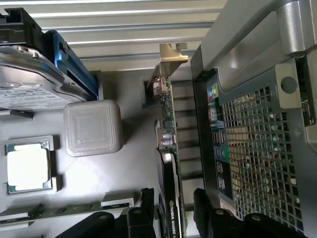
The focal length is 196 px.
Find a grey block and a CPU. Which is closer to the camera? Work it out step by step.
Grey block: pixel (93, 128), depth: about 10.2 cm
CPU: pixel (27, 166), depth: about 21.5 cm
Depths: 10.2 < 21.5
Answer: grey block
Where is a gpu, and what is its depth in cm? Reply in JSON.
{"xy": [169, 149], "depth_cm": 17.6}
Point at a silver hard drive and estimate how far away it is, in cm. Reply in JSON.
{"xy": [24, 82], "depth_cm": 12.8}
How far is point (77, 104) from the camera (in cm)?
10.3
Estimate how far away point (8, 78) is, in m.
0.117
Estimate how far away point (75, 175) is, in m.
0.233
